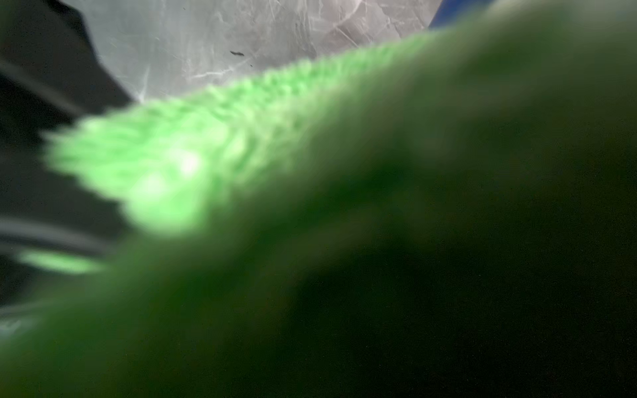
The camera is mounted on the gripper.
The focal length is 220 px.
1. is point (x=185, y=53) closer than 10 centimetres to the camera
no
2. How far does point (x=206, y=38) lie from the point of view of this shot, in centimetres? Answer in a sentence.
The estimated depth of point (x=206, y=38) from the camera is 25.9 centimetres.
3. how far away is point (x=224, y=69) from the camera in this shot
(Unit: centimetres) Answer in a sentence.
Point (x=224, y=69) has a depth from the camera of 25.7 centimetres.
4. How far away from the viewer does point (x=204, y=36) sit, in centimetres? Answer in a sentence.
From where the picture was taken, point (x=204, y=36) is about 25.9 centimetres away.
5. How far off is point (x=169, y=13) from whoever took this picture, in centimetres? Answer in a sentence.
From where the picture was taken, point (x=169, y=13) is about 26.1 centimetres away.
